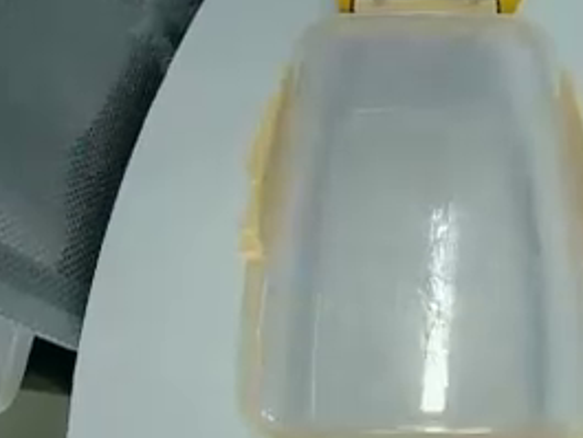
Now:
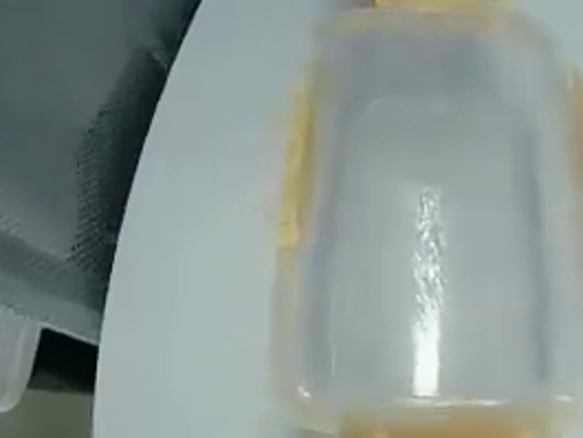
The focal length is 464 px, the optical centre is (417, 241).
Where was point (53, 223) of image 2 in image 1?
[42, 228]
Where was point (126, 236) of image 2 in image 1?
[109, 244]
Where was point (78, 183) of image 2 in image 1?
[69, 188]
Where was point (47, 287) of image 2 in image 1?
[31, 291]
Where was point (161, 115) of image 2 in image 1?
[154, 122]
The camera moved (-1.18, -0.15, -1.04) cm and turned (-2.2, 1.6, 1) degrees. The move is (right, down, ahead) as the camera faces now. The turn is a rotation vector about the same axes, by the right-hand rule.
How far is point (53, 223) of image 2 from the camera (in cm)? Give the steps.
Match in image 1: (42, 228)
Lens distortion: too large to triangulate
Depth by eye ≈ 20.3 cm
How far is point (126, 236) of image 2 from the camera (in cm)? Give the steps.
Match in image 1: (109, 244)
Lens distortion: too large to triangulate
Depth by eye ≈ 22.1 cm
